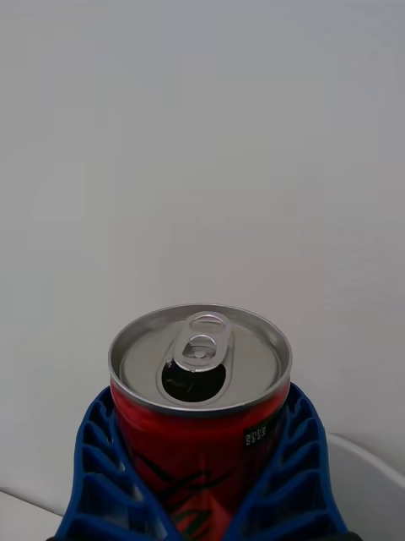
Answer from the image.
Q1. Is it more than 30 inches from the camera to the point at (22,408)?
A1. Nope.

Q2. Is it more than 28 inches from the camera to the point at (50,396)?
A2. Nope.

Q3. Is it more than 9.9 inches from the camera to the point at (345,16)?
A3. Nope.

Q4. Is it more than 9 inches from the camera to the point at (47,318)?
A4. Yep.

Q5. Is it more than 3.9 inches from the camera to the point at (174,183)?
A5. Yep.

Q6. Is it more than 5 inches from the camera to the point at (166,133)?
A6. Yep.

